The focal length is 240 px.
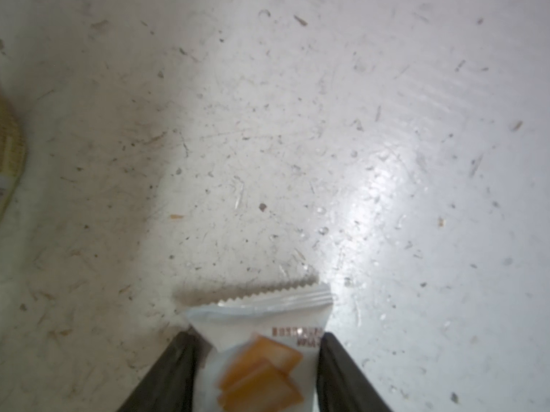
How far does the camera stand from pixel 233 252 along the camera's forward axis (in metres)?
0.095

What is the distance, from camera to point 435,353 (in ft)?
0.348

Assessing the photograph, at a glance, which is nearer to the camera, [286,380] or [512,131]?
[286,380]

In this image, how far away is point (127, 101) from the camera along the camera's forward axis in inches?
3.47

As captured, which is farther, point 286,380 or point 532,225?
point 532,225

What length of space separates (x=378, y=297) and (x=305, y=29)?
4.05 inches

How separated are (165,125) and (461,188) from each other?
119 mm

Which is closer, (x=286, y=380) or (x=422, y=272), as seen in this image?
(x=286, y=380)

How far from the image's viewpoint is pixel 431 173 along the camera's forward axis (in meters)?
0.102

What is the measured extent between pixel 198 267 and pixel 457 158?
0.110m

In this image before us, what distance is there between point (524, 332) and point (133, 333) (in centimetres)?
16.1

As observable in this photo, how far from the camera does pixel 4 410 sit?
0.089 meters

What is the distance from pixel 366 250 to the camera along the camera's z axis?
0.101 meters

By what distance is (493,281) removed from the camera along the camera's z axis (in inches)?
4.21

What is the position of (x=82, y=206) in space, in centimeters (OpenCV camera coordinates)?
(-7.5, 0.0, 8.8)

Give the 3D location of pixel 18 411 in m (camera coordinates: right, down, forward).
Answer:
(-0.104, 0.078, 0.089)

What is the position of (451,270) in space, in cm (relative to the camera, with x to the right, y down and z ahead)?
(7.1, 2.5, 10.5)

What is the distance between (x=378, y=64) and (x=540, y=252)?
98 millimetres

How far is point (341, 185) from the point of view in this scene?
98 millimetres

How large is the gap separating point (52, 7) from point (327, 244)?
13.3 centimetres

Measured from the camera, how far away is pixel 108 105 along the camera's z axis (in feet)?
0.287
